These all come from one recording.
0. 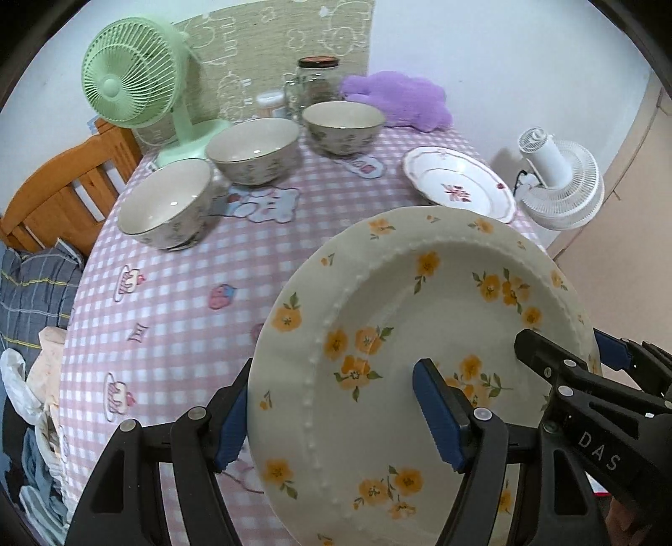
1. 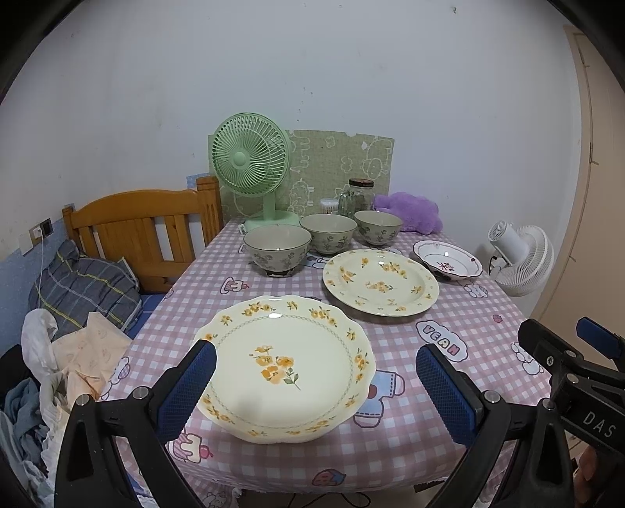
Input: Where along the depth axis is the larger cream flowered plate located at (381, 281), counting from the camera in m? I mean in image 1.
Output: 0.440 m
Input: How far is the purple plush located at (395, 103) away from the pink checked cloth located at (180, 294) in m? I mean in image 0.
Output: 0.479 m
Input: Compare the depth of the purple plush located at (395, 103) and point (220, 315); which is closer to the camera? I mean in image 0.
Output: Point (220, 315)
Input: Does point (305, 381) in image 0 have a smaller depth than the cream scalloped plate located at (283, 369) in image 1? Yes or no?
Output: Yes
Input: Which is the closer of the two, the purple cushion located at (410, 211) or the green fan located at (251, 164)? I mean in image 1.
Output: The green fan
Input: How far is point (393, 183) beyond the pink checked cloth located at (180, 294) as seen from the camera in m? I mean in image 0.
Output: 0.093 m
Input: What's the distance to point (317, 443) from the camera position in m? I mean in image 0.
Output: 0.086 m
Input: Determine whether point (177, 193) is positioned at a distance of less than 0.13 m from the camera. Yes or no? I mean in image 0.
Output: No
